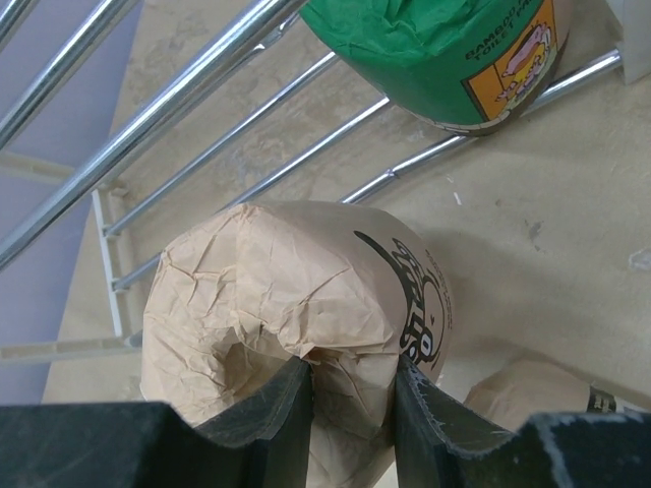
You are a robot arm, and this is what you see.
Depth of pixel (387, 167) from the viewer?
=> About 316 millimetres.
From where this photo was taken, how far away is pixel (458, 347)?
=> About 276 millimetres.
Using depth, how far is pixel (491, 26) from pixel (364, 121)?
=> About 178 millimetres.
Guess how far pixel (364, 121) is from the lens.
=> About 329 millimetres.
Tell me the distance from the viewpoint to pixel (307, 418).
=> About 114 millimetres.
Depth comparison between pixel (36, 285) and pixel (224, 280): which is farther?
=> Pixel (36, 285).
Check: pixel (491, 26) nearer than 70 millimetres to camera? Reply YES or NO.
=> NO.
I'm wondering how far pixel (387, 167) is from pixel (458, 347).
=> About 134 millimetres.
